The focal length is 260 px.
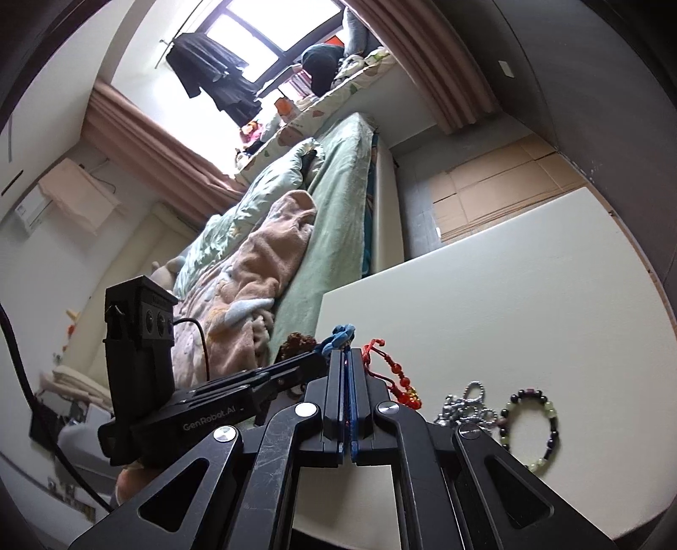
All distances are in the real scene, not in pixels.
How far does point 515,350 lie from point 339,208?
0.56 meters

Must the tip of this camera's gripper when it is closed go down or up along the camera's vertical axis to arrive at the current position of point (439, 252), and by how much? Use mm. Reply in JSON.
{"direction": "up", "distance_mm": 88}

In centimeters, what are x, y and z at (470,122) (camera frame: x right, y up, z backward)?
(77.2, 101.9, -119.3)

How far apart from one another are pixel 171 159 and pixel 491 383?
235.6 cm

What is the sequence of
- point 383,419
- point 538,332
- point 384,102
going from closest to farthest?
point 383,419 → point 538,332 → point 384,102

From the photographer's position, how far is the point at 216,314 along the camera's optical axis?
48.4 centimetres

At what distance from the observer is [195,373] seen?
477mm

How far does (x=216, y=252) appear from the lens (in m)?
1.12

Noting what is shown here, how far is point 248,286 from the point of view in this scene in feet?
1.79

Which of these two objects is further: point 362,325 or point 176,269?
point 176,269

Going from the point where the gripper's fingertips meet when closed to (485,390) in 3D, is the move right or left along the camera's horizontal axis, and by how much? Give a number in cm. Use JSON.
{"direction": "right", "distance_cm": 12.8}

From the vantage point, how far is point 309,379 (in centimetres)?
17.8

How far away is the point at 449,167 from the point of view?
1.20 m

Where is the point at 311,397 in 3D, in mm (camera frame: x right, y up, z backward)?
(-12, -40, -92)

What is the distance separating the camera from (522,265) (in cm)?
23.4

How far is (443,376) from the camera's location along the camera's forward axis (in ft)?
0.77

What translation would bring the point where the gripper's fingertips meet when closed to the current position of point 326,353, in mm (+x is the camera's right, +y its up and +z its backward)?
(-13, -10, -60)

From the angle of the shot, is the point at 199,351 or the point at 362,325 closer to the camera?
the point at 362,325

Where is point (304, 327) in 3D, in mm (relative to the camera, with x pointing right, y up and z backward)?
(-64, -61, -438)

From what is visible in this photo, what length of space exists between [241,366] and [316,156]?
34.32 inches

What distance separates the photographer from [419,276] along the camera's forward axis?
331 mm

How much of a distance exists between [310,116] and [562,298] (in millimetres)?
1780

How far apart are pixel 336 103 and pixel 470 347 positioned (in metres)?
1.70

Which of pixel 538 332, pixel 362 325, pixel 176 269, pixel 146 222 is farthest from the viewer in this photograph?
pixel 146 222

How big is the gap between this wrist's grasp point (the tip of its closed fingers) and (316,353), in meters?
0.06

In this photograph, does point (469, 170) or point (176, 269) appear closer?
point (469, 170)

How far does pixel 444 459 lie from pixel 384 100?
1.79 meters
